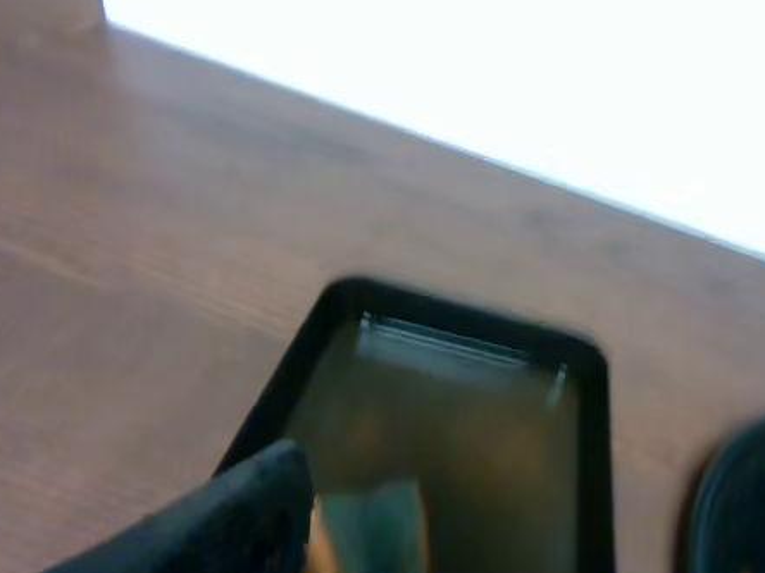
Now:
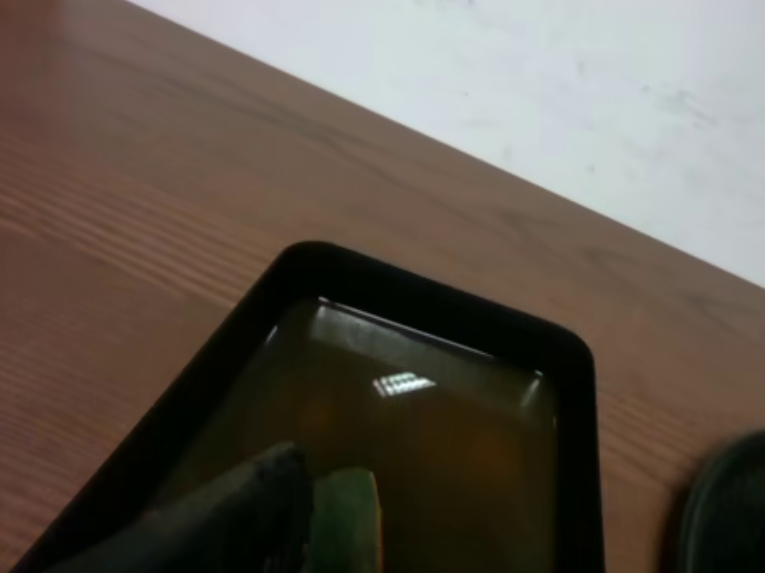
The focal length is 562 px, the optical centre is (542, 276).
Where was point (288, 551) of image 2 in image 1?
on the gripper
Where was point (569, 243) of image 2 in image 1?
[589, 239]
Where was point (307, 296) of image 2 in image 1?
[350, 319]
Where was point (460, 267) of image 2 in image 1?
[486, 276]
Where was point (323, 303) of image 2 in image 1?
[366, 320]
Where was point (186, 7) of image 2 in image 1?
[220, 46]
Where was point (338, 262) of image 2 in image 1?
[374, 291]
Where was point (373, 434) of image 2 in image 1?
[415, 443]
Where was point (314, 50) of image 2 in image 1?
[338, 75]
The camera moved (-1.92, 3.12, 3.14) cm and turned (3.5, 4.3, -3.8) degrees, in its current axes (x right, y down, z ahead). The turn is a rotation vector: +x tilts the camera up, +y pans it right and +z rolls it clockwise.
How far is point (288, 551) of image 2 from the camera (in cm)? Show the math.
Match in image 1: it moves with the camera, so can't triangulate
Estimated depth ~ 8.8 cm
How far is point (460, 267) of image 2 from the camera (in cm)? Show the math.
Match in image 1: (486, 276)
Lens distortion: small
With the camera's turn undone = (486, 276) rotated by (-3.5, -4.3, 3.8) degrees = (442, 305)
Parallax in y = 305 - 267 = 38 px
Pixels from centre = 305 - 276 = 29 px
Depth = (focal length * move down - pixels from centre * move ahead) / parallax = (562 * 3.12 - 29 * 3.14) / 38 = (1753.44 - 91.06) / 38 = 1662.38 / 38 = 43.7 cm
